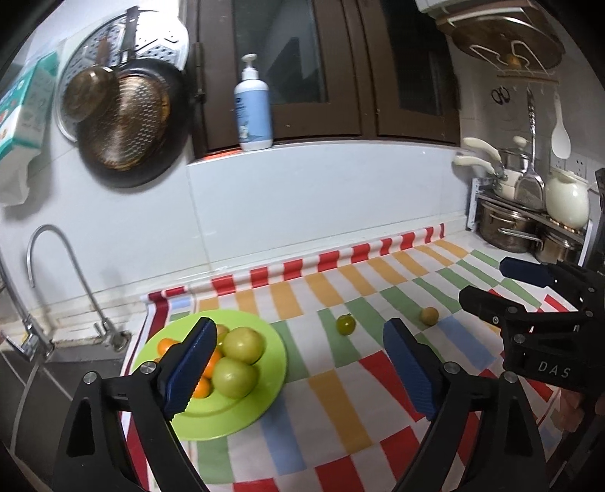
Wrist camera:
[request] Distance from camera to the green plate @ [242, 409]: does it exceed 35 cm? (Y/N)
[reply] N.
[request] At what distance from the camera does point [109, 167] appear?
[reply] I'd estimate 25 cm.
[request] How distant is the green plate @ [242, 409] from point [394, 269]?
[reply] About 38 cm, straight-line.
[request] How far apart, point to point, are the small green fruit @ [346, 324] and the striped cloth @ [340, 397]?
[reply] Straight line: 11 cm.
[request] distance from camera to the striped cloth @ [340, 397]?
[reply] Approximately 22 cm.
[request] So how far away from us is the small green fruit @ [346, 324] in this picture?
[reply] 30 cm, roughly.
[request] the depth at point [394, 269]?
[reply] It's 45 cm away.
